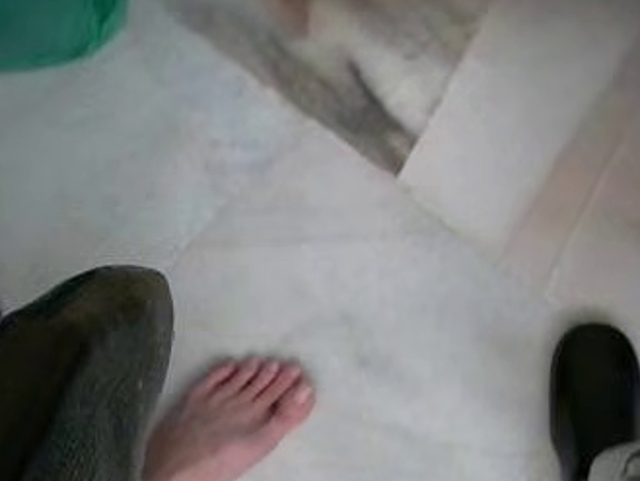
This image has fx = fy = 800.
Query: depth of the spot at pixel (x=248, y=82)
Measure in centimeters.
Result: 73.0
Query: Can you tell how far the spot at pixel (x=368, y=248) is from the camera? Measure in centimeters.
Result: 69.0
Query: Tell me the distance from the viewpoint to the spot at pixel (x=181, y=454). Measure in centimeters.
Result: 66.4
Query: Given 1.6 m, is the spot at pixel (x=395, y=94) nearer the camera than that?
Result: Yes.
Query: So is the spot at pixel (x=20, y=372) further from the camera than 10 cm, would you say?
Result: No.
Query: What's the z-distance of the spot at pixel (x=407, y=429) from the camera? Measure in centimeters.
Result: 66.5
